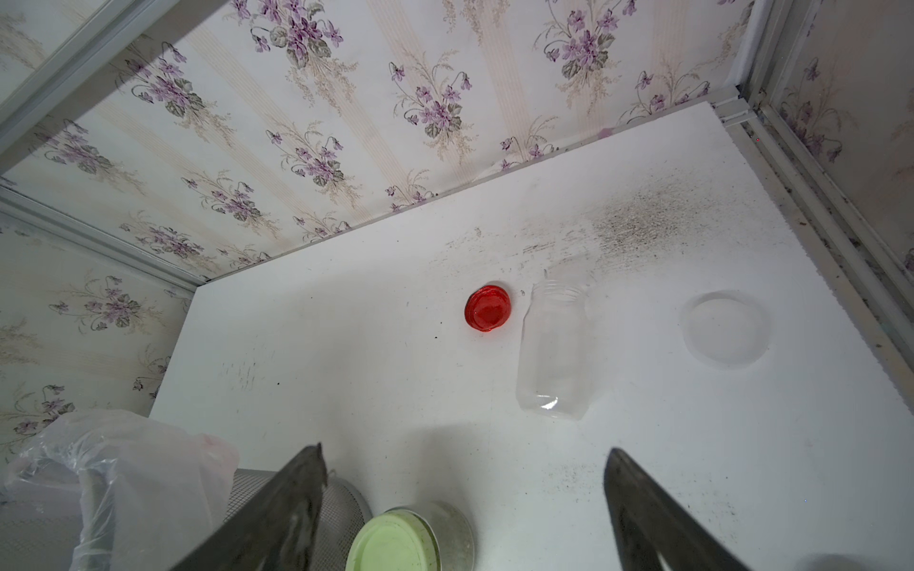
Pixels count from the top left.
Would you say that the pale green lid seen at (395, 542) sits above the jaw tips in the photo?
No
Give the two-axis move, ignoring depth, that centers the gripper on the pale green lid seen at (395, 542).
Left by 5.6 cm, then down by 21.5 cm
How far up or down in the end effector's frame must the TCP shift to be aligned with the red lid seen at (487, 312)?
Down by 14.3 cm
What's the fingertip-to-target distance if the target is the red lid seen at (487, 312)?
35.0 cm
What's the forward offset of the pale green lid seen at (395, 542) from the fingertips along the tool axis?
8.8 cm
